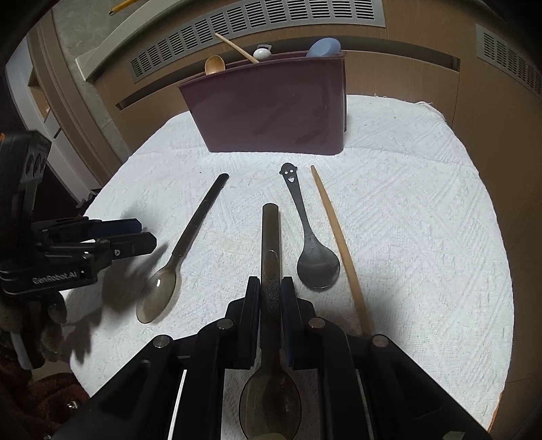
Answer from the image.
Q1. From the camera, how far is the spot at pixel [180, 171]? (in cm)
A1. 25.4 cm

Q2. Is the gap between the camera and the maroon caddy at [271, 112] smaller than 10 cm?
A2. no

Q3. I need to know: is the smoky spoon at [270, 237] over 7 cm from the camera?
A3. yes

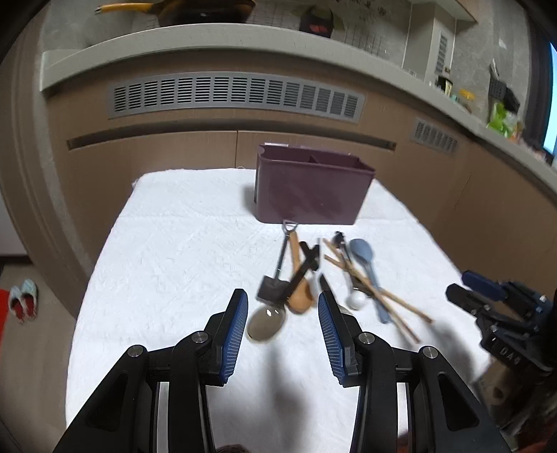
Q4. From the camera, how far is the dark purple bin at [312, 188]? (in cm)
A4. 32.4 cm

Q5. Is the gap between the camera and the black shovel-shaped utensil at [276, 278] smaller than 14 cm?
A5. no

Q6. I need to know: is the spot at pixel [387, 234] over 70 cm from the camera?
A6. no

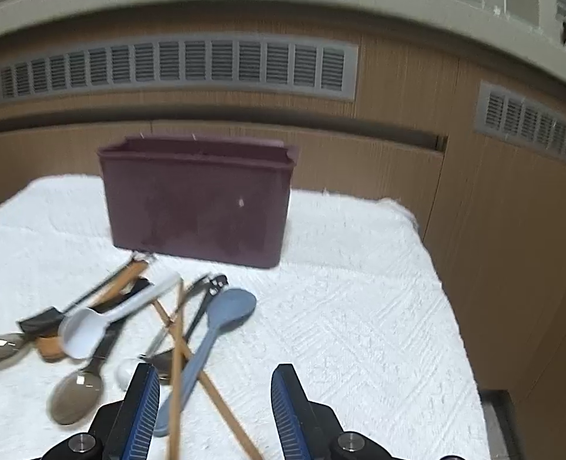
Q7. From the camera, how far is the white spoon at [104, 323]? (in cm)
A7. 24.4 cm

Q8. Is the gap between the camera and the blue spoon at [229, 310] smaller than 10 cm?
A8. no

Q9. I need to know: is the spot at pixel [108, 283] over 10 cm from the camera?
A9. yes

